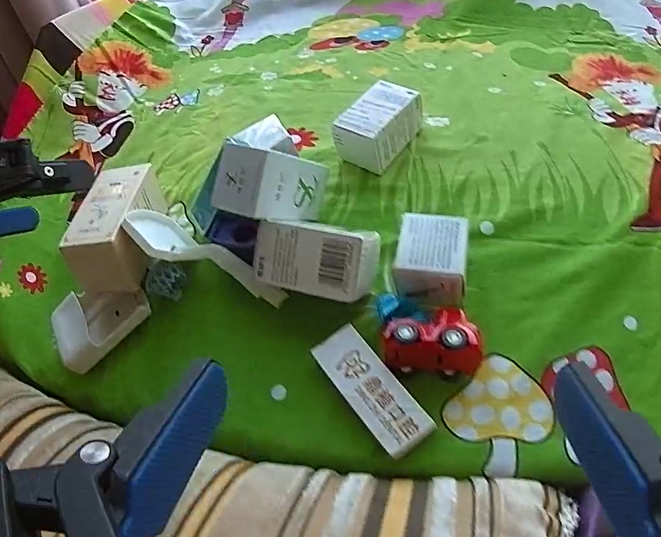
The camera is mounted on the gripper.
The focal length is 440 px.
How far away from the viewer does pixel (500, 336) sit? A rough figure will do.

~25 centimetres.

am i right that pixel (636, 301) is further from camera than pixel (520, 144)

Nope.

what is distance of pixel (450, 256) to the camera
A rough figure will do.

~24 centimetres.

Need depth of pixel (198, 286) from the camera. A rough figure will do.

~32 centimetres.

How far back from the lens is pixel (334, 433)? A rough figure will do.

~24 centimetres.

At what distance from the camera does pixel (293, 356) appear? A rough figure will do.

~28 centimetres.

